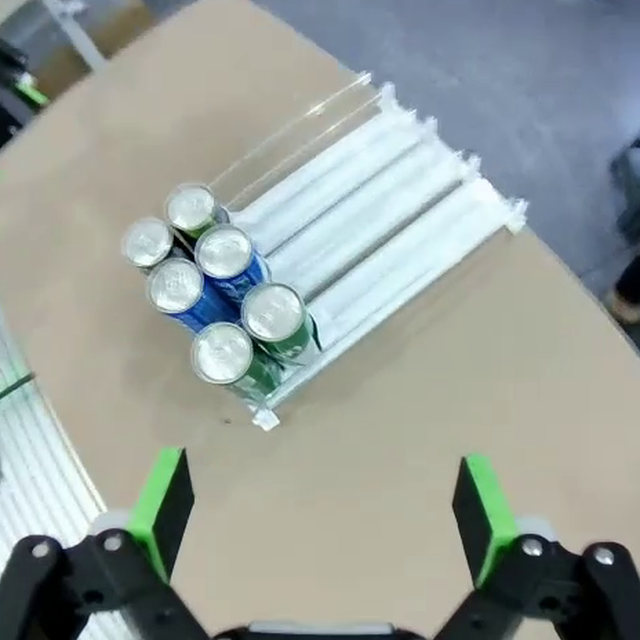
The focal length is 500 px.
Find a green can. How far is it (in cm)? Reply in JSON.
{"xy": [277, 319], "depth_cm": 40.9}
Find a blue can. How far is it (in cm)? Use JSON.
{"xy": [231, 264], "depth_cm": 42.6}
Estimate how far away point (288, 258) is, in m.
0.569
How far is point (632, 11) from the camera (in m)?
1.674
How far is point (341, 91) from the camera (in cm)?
62.6
